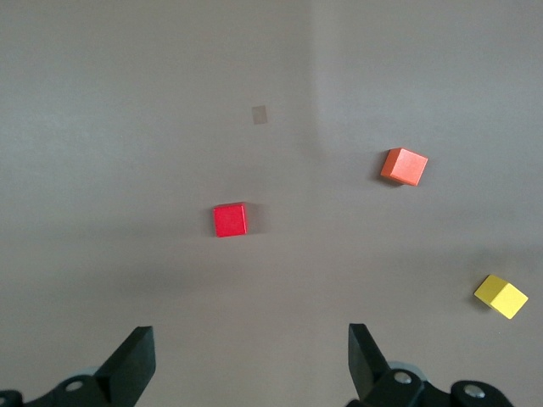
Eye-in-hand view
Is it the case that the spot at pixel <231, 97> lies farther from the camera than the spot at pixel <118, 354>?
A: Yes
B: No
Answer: A
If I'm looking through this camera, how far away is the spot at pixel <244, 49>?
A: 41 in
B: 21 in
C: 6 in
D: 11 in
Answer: B
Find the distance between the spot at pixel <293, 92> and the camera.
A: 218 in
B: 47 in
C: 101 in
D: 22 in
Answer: D
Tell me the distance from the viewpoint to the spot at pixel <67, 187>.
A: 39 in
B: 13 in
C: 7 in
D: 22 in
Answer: D
